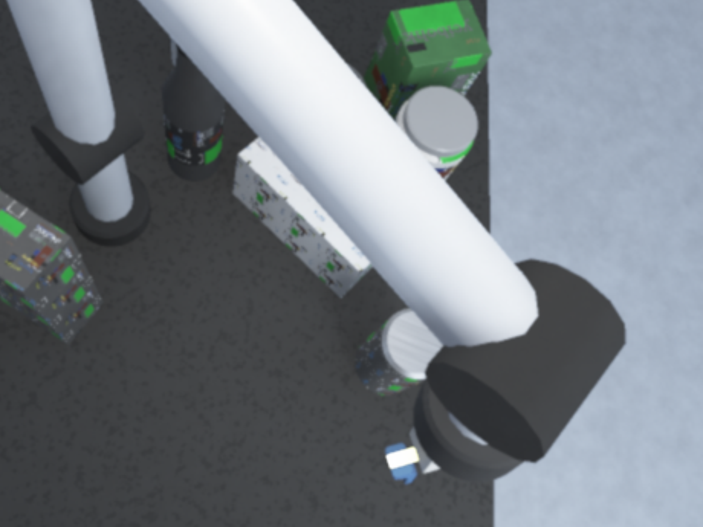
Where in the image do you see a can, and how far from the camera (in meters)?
(396, 355), 0.620 meters

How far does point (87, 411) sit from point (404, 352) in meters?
0.317

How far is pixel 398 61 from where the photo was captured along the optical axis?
2.315 feet

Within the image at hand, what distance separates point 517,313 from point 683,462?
1.673m

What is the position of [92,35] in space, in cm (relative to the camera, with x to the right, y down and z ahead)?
(-16.8, -14.8, 43.0)

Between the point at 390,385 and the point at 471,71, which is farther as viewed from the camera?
the point at 471,71

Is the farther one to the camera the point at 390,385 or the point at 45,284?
the point at 390,385

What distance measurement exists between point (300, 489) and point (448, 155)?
0.367 meters

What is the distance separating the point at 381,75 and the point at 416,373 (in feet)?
1.112

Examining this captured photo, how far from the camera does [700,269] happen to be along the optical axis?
190.0 centimetres

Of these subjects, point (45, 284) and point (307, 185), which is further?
point (45, 284)

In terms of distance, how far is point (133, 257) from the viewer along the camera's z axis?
0.719 meters

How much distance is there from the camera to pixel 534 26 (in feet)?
6.725

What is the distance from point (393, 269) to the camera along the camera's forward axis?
0.286 metres

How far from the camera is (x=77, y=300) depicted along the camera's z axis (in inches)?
24.26

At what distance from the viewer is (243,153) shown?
2.219ft

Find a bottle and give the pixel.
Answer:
(191, 121)

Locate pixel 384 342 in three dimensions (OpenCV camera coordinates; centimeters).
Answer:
(3.0, 7.2, 62.4)

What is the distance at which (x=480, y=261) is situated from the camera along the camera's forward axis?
28.3 cm
